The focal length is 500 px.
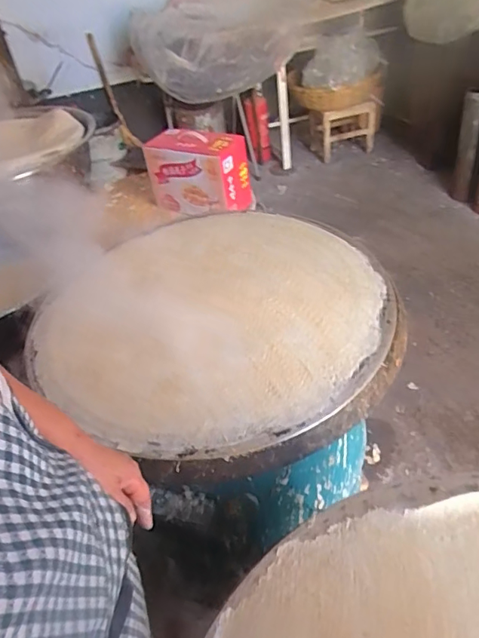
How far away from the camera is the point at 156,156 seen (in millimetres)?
1469

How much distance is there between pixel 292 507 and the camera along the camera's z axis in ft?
2.792

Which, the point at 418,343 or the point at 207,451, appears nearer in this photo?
the point at 207,451

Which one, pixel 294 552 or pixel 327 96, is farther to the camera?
pixel 327 96

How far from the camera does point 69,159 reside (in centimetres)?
147.8

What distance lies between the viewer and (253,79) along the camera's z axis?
7.885ft

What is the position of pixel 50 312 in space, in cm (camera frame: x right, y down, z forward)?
(-33.6, -1.1, 88.6)

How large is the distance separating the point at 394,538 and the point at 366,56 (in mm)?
2606

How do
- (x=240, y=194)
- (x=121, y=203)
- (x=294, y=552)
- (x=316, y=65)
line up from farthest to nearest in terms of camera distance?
(x=316, y=65)
(x=121, y=203)
(x=240, y=194)
(x=294, y=552)

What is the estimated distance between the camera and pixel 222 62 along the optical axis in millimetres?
2401

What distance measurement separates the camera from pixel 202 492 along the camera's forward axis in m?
0.781

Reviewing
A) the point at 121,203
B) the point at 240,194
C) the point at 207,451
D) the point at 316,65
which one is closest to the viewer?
the point at 207,451

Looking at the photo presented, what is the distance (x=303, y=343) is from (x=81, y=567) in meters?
0.534

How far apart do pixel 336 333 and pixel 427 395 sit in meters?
0.943

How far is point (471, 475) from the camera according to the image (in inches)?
22.30

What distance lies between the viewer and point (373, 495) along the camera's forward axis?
56.4 centimetres

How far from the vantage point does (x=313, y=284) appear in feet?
2.910

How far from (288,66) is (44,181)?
1.727 metres

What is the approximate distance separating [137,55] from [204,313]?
2.101m

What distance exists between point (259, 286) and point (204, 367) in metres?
0.200

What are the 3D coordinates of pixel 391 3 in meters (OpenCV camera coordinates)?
(0.691, -1.440, 2.264)

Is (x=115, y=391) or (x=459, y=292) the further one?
(x=459, y=292)

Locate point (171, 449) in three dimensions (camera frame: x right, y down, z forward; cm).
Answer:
(-9.0, 17.4, 66.4)
